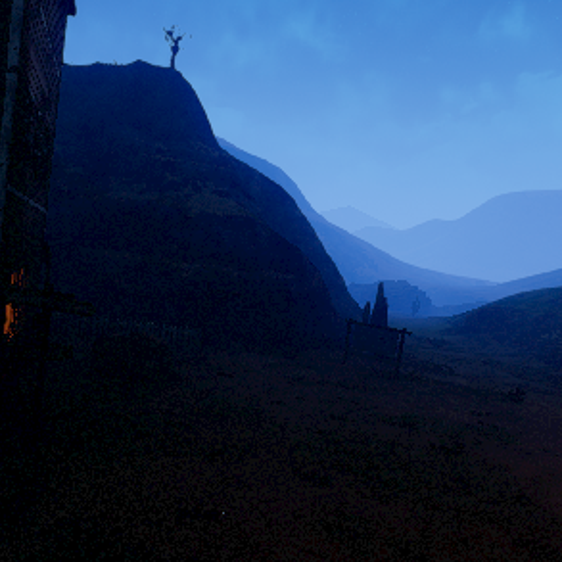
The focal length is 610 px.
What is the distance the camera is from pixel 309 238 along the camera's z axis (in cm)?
5742

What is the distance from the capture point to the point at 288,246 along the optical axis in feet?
123

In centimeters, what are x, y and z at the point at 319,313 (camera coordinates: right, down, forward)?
(189, 192, 3563)

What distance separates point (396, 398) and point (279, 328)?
916 centimetres

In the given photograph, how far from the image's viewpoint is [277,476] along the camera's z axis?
12.5 metres

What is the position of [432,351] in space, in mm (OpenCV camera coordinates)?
(9619, 4832, 42981)

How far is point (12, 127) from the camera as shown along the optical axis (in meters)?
10.9

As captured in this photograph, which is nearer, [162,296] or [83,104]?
[162,296]

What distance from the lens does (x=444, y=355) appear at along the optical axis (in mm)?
42542

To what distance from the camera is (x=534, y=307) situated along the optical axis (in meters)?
62.2

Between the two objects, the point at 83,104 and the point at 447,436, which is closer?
the point at 447,436

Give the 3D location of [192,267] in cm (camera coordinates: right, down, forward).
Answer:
(-466, -65, 3107)

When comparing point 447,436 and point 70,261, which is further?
point 70,261

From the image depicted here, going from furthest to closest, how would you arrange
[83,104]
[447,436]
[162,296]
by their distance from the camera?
[83,104] → [162,296] → [447,436]

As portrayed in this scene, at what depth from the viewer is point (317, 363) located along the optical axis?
29.4 m

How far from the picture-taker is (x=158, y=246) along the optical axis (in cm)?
3332

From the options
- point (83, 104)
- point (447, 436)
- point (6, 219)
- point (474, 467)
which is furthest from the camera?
point (83, 104)

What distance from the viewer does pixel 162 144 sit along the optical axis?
49049mm

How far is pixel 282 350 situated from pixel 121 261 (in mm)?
9021

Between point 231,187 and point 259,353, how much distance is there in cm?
1907

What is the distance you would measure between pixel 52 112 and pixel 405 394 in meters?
16.5

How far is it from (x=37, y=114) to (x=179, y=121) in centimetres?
3957

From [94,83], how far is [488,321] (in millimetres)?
41419
